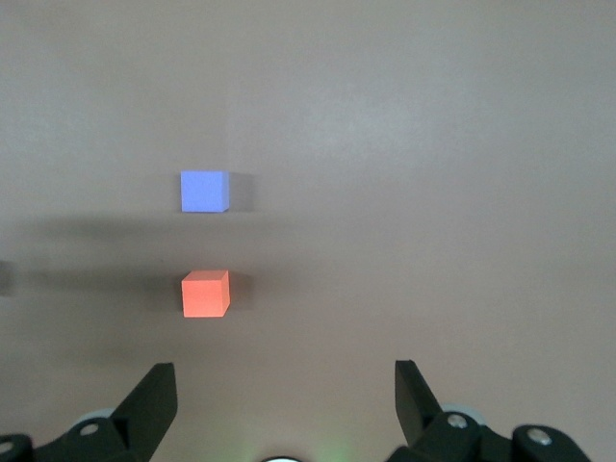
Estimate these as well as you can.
Input: In the camera frame, which vertical direction should the end effector take to avoid the purple block at <204, 191>: down or up?
Output: Down.
Input: Seen in this image, does the purple block at <204, 191> lie right or left of the gripper?
Output: Left.
Input: For moving the orange block at <204, 294> to the purple block at <204, 191>, state the direction in the image: up or down.
Output: Up.
